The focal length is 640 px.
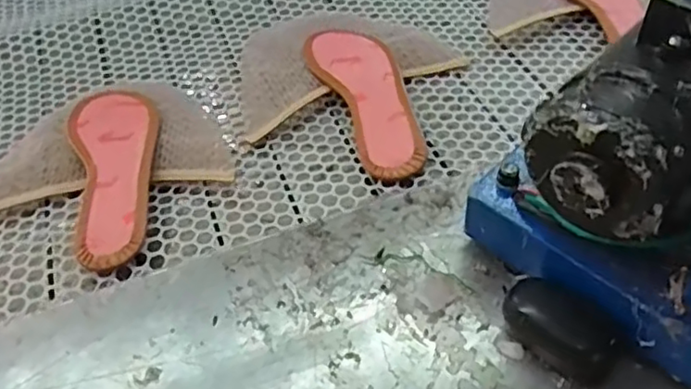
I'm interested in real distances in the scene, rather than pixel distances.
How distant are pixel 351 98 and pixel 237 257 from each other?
0.653ft

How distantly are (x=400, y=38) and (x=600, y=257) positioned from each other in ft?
1.183

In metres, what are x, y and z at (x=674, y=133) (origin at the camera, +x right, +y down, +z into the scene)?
(0.154, -0.028, 0.299)

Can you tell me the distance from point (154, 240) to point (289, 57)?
23.8cm

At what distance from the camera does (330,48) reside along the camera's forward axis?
2.042ft

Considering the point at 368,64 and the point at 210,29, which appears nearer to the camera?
the point at 368,64

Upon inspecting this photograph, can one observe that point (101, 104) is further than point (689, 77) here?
Yes

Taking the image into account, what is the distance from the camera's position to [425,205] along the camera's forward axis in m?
0.467

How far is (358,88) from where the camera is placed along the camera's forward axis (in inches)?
22.77

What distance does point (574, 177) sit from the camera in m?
0.322

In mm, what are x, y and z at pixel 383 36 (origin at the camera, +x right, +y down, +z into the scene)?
(40, -164, 664)

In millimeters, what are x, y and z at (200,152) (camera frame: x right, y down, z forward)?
(-128, -37, 561)

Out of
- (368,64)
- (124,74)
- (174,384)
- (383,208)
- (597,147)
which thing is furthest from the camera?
(124,74)

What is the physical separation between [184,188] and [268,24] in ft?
0.810

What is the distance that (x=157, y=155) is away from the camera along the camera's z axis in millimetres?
554

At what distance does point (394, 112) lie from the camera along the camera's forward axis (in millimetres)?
552

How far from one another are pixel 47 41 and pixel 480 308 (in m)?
0.545

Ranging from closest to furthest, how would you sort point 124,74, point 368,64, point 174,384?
1. point 174,384
2. point 368,64
3. point 124,74

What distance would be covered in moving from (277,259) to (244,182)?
0.108 metres

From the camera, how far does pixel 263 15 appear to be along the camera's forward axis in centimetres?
70.6

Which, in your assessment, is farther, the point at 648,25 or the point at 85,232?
the point at 85,232

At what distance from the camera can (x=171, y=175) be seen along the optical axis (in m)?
0.544

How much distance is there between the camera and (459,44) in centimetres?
64.4
